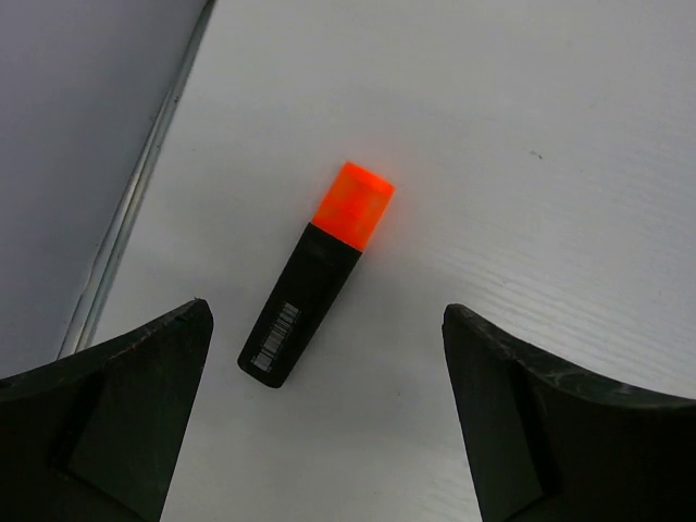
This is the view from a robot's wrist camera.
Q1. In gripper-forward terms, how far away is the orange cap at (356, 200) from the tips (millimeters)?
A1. Roughly 53 millimeters ahead of the tips.

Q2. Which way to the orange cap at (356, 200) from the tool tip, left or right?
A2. For the orange cap at (356, 200), it's right.

